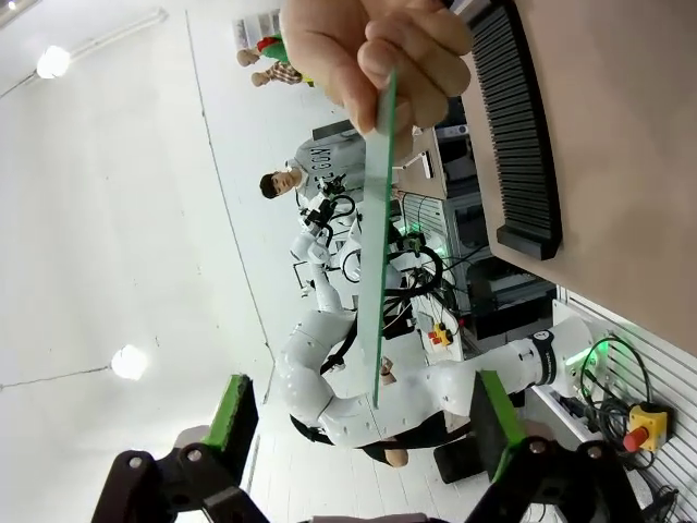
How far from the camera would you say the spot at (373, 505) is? About 2.85 m.
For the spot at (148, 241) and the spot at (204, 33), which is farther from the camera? The spot at (148, 241).
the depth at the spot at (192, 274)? About 5.09 m.
